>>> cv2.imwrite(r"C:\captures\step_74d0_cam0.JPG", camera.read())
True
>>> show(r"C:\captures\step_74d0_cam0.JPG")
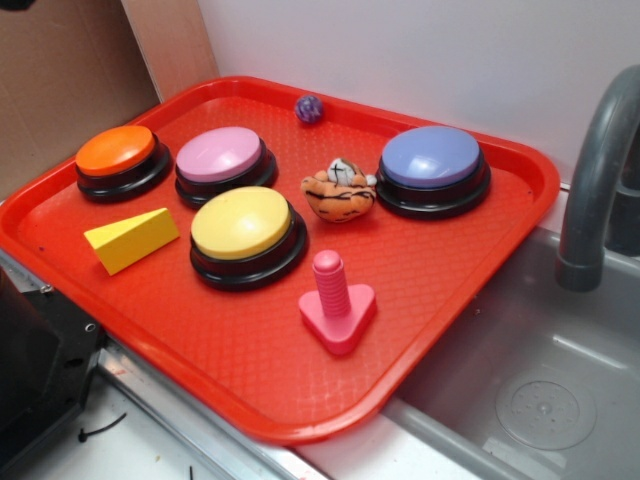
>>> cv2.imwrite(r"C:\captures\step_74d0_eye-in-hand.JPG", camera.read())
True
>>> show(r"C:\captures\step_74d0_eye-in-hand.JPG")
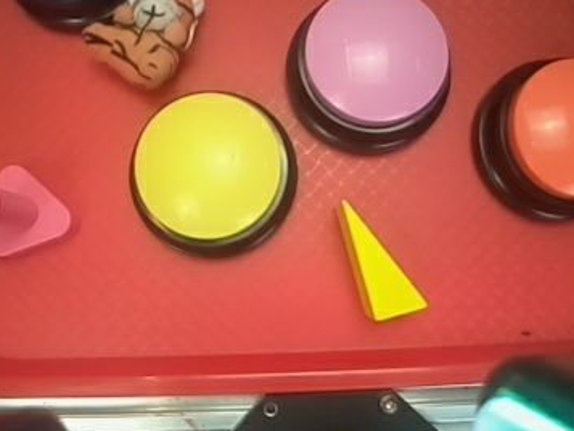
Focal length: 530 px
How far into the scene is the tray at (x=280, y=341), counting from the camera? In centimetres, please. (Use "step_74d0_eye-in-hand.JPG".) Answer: About 28 cm
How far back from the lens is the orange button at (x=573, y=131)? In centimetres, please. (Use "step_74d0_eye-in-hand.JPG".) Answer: About 26 cm
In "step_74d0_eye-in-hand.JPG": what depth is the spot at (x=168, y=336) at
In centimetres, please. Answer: About 28 cm
